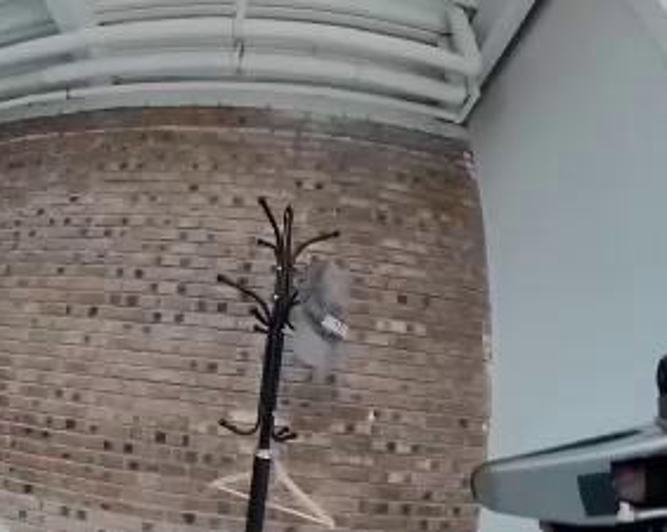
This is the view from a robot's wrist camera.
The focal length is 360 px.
<question>How far is the spot at pixel (358, 490) away from the spot at pixel (507, 440)? Report lengths in centimeters. A rough figure will do.</question>
<answer>approximately 69cm</answer>
<question>Work out how far the spot at pixel (202, 211) is from the camera's viewpoint. Report lengths in centimeters. A rough figure will do.</question>
<answer>approximately 159cm</answer>
<question>Distance from camera to the spot at pixel (306, 377): does it exceed 200cm?</question>
<answer>no</answer>
<question>What's the range from the camera to the cap located at (325, 322)? Report lengths in centimeters. A rough figure will do.</question>
<answer>approximately 92cm</answer>
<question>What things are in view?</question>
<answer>Coat stand, grey cap, clothes hanger, brick wall, white pipes, pale wall, part of a gripper</answer>
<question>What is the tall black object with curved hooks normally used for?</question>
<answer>It is used for hanging up coats, hats and other clothing.</answer>
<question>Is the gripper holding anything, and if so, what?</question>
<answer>No, nothing that can be seen</answer>
